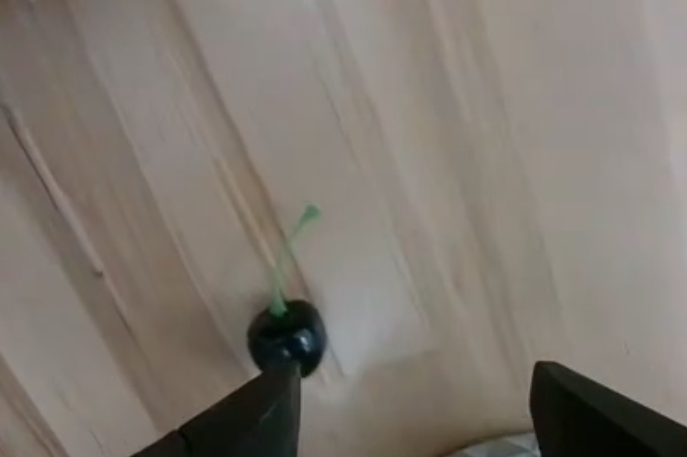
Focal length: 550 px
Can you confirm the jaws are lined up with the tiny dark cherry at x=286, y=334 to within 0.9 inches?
nope

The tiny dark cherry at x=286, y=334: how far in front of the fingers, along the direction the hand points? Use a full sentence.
The forward offset of the tiny dark cherry at x=286, y=334 from the gripper's fingertips along the gripper's axis is 51 millimetres.

